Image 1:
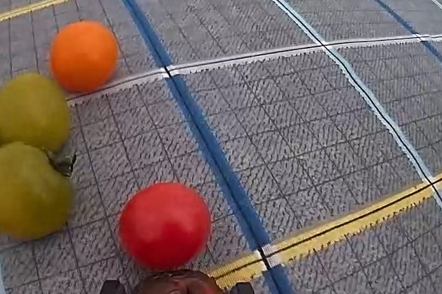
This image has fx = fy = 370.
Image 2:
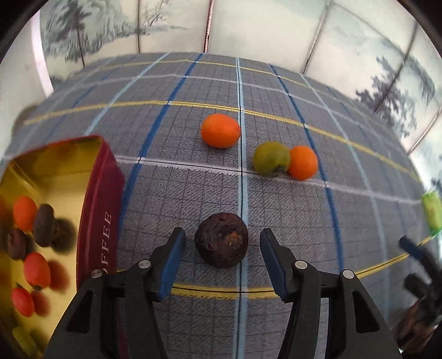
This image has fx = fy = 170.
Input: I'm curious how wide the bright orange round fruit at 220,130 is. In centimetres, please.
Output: 4.0 centimeters
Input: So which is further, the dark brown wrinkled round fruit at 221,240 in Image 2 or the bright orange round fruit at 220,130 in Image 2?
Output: The bright orange round fruit
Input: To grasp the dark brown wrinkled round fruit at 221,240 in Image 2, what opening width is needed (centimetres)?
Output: 3.6 centimeters
